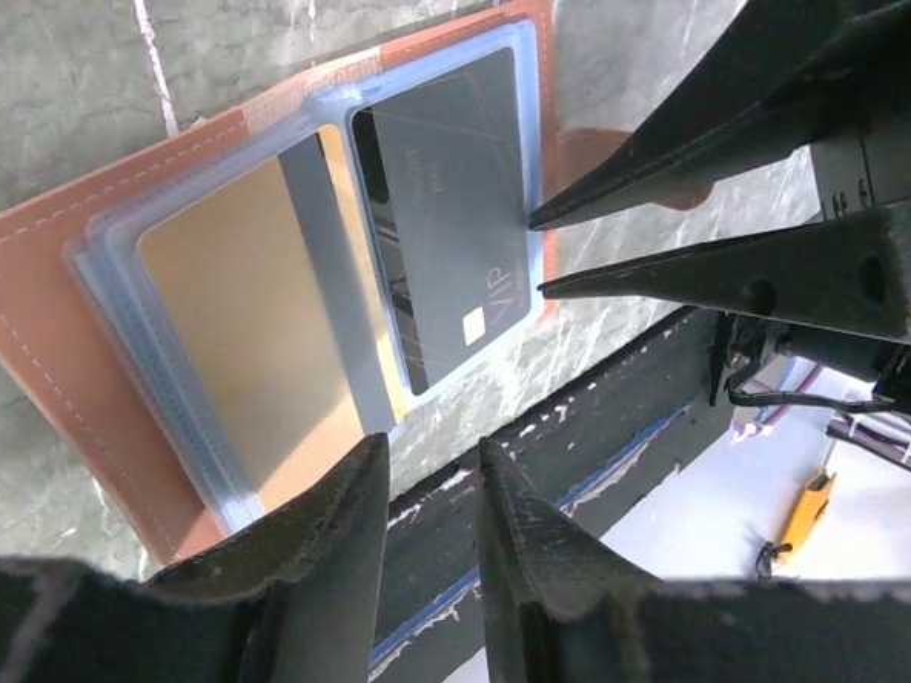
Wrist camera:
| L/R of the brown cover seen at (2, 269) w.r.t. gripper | left |
